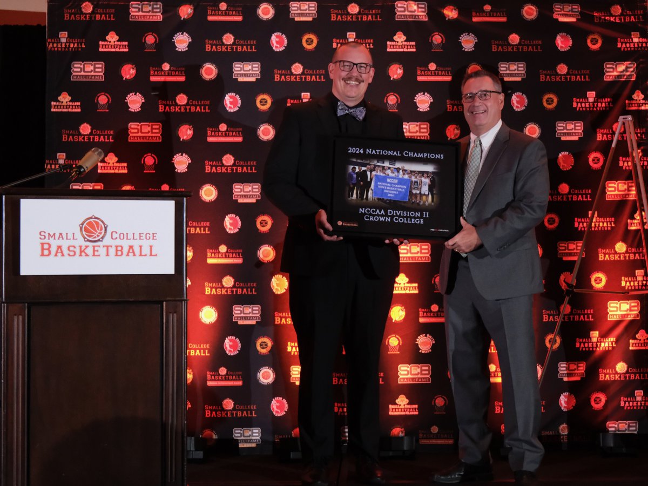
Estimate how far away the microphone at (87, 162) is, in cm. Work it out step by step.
Edge pixels: (101, 149), (71, 180)
Real span across the view ≈ 18.2 cm
Span in the image = √((101 − 71)² + (180 − 149)²) = 43 px
Focal length ≈ 600 px
Depth = focal length × real span / span in the image = 600 × 18.2 / 43 = 254.0 cm
